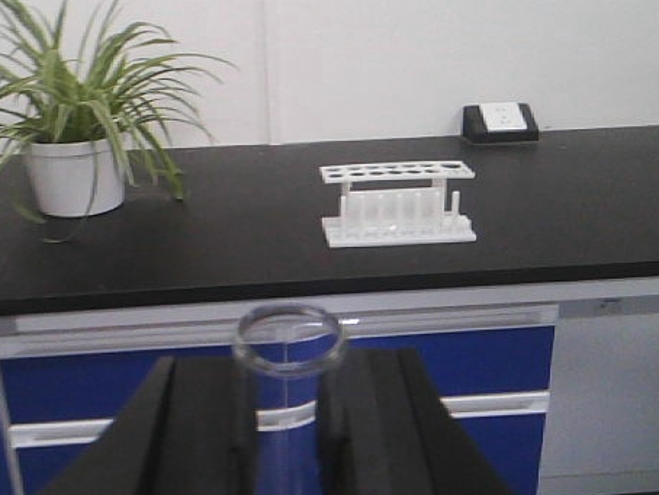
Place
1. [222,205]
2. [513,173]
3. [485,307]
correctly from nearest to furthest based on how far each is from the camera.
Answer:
1. [485,307]
2. [222,205]
3. [513,173]

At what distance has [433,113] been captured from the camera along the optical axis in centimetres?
164.6

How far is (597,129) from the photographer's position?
169.1 centimetres

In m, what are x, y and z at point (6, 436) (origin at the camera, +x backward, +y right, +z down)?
(-0.997, -0.454, 0.266)

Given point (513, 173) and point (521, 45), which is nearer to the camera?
point (513, 173)

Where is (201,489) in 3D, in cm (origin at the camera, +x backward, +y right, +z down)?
(-8.2, -1.5, 2.8)

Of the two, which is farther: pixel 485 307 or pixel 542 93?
pixel 542 93

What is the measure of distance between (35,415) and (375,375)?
1014mm

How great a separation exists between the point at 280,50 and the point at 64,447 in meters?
0.93

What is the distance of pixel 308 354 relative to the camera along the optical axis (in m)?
0.10

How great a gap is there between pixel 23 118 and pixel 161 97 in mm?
445

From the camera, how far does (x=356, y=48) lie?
5.133ft

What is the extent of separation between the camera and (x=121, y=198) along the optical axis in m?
1.22

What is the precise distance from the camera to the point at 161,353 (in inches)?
38.64

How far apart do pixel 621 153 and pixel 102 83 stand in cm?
102.5

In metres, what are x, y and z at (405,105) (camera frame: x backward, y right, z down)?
(-1.629, 0.172, -0.323)

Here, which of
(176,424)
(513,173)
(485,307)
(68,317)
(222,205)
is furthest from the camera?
(513,173)

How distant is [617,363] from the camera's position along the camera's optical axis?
152.8 centimetres

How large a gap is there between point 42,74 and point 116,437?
1.13 meters

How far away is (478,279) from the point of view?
0.98m

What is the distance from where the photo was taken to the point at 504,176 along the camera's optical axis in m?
1.36

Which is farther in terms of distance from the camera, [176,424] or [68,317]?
[68,317]

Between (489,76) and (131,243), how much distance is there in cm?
94.9
